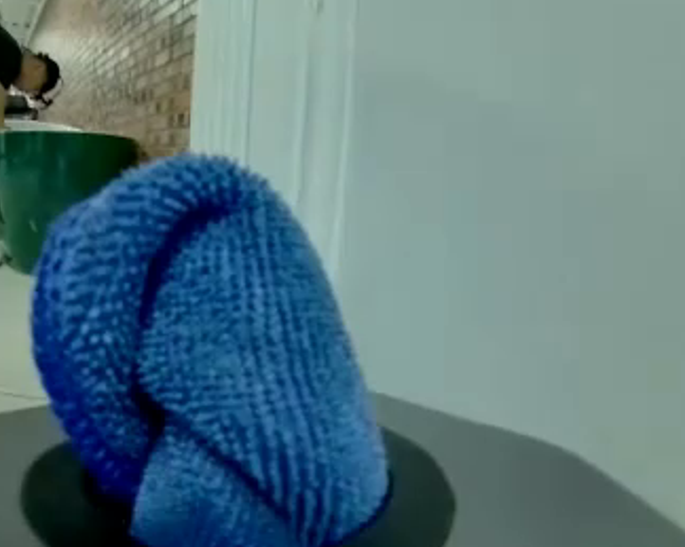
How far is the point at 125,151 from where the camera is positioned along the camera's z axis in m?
0.92

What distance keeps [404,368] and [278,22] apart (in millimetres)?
152

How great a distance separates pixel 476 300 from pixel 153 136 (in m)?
1.24

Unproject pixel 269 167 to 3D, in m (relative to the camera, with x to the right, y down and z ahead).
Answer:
(-0.031, -0.046, 0.132)

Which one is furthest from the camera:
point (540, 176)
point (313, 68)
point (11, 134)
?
point (11, 134)

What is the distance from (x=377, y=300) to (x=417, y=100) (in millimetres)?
73

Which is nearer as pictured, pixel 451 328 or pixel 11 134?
pixel 451 328

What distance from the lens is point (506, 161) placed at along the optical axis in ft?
0.30

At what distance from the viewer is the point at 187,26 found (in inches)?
29.61

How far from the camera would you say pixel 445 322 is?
114 mm

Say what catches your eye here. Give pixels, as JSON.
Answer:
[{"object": "cloth", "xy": [199, 360]}, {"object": "door panel", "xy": [624, 106]}]

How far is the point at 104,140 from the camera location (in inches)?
31.29

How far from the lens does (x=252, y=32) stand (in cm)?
11.7

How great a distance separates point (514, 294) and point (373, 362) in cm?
5.8

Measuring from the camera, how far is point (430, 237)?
11.0cm

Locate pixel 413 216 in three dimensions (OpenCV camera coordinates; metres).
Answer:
(0.025, -0.019, 0.111)

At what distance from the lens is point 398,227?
11.4 centimetres

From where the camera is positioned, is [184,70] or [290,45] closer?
[290,45]
